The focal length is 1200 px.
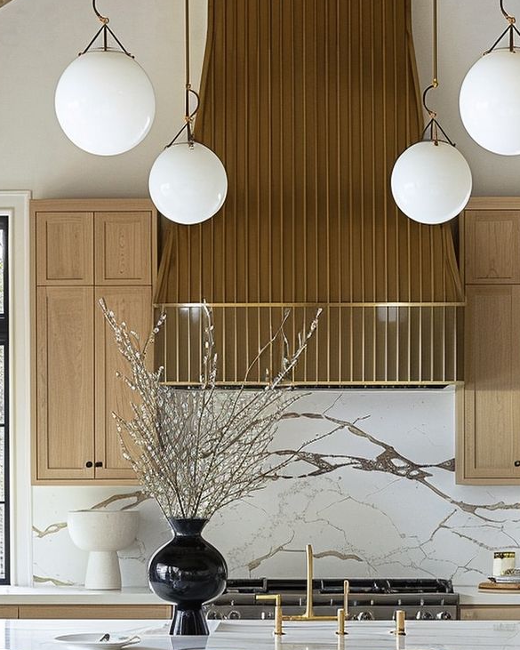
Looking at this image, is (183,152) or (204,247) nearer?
(183,152)

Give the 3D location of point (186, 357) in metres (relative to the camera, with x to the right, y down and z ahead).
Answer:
(-0.34, 0.15, 5.51)

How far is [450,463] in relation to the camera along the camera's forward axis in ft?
19.3

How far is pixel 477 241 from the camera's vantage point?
5668mm

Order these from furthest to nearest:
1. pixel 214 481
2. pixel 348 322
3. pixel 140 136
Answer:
1. pixel 348 322
2. pixel 214 481
3. pixel 140 136

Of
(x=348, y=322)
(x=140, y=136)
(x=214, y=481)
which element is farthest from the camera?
(x=348, y=322)

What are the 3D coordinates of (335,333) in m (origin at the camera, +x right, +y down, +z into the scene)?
(0.35, 0.04, 5.47)

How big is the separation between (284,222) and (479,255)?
3.11ft

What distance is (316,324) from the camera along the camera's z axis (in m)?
5.19

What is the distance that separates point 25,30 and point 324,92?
5.14 ft

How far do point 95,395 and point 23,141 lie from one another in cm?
134

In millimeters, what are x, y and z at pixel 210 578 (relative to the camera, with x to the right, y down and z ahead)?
(-159, 808, 3781)

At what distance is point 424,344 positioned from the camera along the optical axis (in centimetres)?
545

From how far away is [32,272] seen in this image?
5.74 meters

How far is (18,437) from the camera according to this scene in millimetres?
5983

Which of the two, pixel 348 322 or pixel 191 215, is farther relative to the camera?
pixel 348 322

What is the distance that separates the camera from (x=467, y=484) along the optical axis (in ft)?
18.4

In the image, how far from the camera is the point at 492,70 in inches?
122

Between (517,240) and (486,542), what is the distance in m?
1.50

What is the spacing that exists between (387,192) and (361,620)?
76.8 inches

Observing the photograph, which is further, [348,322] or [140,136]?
[348,322]

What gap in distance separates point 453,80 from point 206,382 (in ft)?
6.80

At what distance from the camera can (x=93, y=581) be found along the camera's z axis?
5.62m
